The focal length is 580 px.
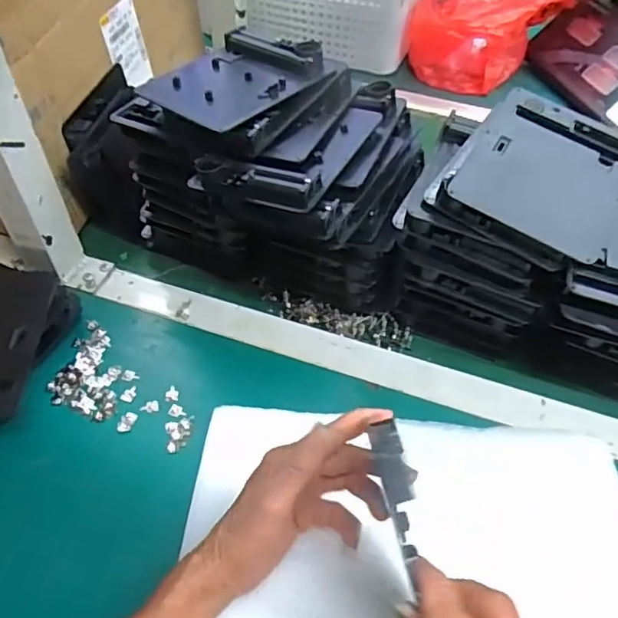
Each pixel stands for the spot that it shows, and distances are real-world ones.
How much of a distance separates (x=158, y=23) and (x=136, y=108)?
26.5 centimetres

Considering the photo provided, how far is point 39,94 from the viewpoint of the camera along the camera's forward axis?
522 mm

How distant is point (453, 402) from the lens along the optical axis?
490mm

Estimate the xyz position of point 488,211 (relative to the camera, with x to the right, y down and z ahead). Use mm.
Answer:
(129, -70, 413)

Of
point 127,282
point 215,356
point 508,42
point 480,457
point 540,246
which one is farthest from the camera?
point 508,42

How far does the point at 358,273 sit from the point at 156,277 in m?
0.21

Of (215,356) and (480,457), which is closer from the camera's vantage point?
(480,457)

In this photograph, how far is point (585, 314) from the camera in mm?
418

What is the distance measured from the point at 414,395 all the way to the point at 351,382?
0.180 feet

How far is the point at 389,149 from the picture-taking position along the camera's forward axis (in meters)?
0.47

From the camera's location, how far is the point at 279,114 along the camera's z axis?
47.0 cm

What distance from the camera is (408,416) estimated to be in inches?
19.22

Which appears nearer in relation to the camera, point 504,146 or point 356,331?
point 504,146

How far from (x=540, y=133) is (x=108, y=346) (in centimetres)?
40.4

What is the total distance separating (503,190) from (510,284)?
7.4 cm

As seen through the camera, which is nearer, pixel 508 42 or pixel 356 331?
pixel 356 331

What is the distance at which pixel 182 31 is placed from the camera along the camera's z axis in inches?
29.96

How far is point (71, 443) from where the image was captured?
455 mm

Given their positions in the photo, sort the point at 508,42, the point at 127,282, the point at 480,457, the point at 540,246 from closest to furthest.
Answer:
the point at 540,246
the point at 480,457
the point at 127,282
the point at 508,42

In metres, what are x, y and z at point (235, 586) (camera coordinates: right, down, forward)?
(-0.044, 0.166, 0.344)

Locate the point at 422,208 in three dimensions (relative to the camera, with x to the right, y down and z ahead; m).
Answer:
(0.087, -0.077, 0.443)

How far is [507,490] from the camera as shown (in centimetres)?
43.2

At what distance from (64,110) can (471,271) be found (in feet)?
1.36
